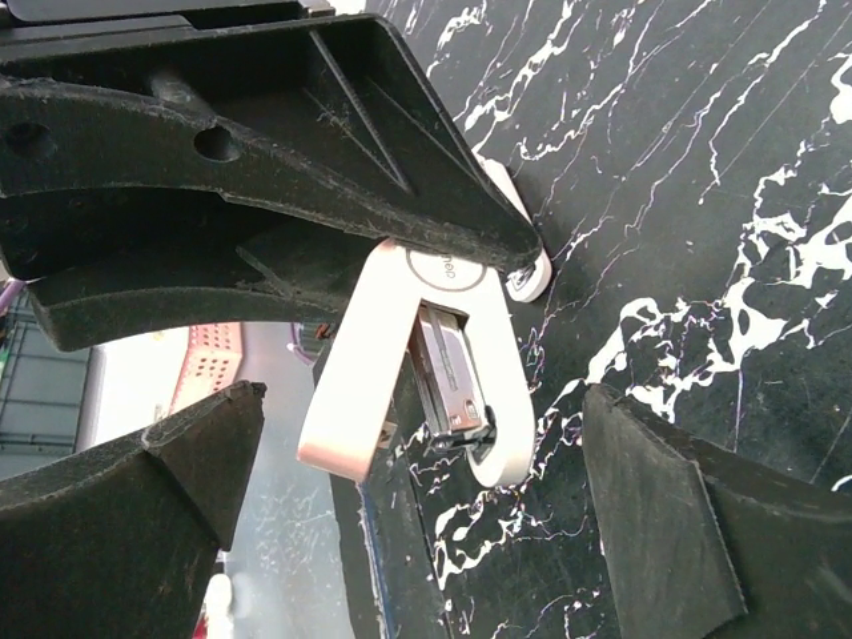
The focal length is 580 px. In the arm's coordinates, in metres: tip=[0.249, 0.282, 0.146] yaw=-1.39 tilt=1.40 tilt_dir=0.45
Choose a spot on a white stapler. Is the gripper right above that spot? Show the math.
White stapler: pixel (429, 312)
Spot straight below the gripper: (716, 440)
Gap right in the picture ≈ 0.016 m (measured parallel to the ground, though from here the point appears left of the landing spot)
Gap up in the picture ≈ 0.016 m
Picture right, in the arm's axes = (cos(yaw), sin(yaw)) = (cos(-1.39), sin(-1.39)) = (0.180, -0.984)
Picture up, in the arm's axes = (-sin(yaw), cos(yaw)) = (0.984, 0.180)
Move = gap right × picture right + gap up × picture up = 0.016 × (0.180, -0.984) + 0.016 × (0.984, 0.180) = (0.019, -0.013) m
Goal = tip + move = (0.249, 0.282) + (0.019, -0.013) = (0.268, 0.269) m
Length of the move = √(0.019² + (-0.013)²) = 0.023 m
Lined up (within 0.02 m)? 0.023 ≥ 0.02, so no
